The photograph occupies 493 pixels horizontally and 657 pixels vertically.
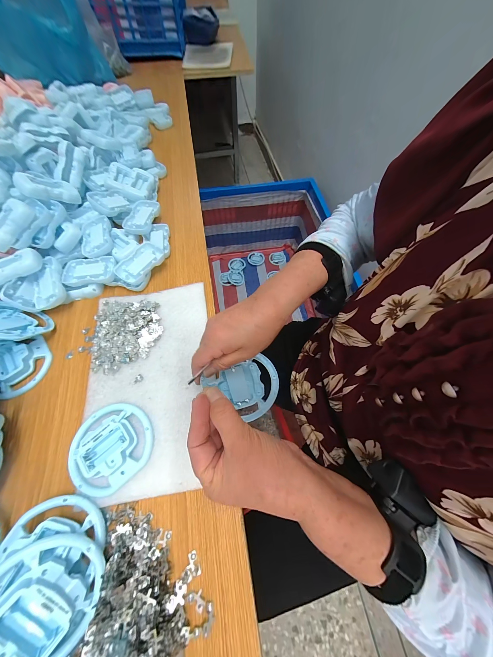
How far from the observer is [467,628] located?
0.169m

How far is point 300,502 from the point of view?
0.561ft

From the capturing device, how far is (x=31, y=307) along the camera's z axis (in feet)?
1.180

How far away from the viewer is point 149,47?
0.791 meters

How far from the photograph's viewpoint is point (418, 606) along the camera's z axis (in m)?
0.171

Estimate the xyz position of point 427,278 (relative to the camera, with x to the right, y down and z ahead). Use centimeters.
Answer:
(15.5, -4.3, 18.3)

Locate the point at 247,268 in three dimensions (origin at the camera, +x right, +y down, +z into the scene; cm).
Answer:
(0.5, -38.2, 135.7)

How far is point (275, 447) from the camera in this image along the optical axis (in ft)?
0.611

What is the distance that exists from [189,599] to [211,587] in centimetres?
2.4

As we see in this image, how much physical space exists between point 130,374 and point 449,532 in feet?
1.340

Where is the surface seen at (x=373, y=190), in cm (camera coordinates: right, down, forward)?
(16.4, -17.9, 27.6)

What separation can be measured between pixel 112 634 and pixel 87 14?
1.499m

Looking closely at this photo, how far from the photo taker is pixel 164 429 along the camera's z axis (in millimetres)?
290

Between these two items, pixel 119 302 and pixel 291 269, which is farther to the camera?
pixel 119 302

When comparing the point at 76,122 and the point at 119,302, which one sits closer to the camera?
the point at 119,302

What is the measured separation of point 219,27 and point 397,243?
3.967 ft

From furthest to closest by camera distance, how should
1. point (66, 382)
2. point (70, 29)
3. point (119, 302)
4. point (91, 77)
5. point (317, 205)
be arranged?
point (317, 205)
point (91, 77)
point (70, 29)
point (119, 302)
point (66, 382)

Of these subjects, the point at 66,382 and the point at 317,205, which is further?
the point at 317,205

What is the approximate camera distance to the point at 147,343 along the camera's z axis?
34.3 centimetres

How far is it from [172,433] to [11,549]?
0.566ft

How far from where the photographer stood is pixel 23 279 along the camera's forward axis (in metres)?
0.366

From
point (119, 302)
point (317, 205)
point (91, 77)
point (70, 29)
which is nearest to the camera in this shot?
point (119, 302)

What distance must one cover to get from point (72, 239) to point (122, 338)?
0.737 feet
